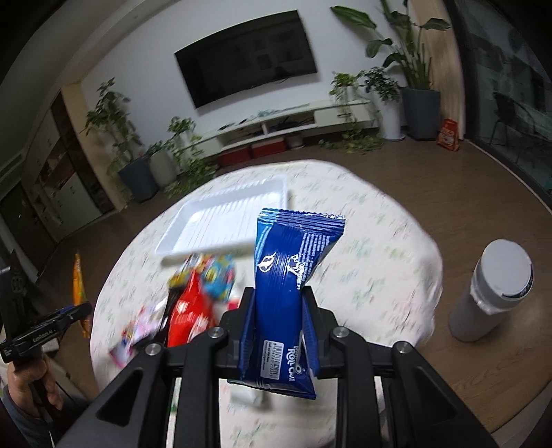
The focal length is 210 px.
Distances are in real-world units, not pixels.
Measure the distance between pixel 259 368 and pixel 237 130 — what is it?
87.96 inches

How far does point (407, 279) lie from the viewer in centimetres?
22.5

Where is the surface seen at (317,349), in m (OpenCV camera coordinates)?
(0.015, 0.042, 0.071)

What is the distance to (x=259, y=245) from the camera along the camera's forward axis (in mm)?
128

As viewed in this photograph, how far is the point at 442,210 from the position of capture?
89.2 centimetres

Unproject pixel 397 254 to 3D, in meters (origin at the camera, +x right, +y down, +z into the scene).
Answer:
(0.165, 0.021, 0.256)

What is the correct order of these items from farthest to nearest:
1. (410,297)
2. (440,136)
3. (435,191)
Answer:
(440,136), (435,191), (410,297)

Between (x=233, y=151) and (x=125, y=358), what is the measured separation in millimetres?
2092

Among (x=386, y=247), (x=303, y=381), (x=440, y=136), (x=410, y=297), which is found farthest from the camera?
(x=440, y=136)

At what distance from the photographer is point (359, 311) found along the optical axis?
0.718 ft

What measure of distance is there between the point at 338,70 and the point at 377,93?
18.03 inches

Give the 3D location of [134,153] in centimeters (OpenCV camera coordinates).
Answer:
(-173.0, -104.5, 198.5)

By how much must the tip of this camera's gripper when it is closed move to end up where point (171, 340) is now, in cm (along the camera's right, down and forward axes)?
(-10.9, 6.7, 5.1)

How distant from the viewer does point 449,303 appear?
0.560 metres

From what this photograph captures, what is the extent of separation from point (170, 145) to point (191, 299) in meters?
2.201

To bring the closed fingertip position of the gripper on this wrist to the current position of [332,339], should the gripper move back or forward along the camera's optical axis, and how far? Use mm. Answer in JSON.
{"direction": "back", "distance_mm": 55}

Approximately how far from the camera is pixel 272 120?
1815 mm

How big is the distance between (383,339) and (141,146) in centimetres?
270.9

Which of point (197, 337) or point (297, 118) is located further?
point (297, 118)

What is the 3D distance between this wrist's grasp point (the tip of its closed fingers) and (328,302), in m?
0.131

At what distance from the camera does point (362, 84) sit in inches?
58.00

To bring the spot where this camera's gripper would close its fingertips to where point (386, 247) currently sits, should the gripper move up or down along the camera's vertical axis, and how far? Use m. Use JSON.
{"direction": "up", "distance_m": 0.025}

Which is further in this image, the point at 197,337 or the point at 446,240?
the point at 446,240

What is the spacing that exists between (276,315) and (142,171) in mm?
2558

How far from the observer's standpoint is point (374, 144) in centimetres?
160.8

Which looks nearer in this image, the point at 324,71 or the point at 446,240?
the point at 446,240

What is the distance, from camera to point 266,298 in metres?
0.112
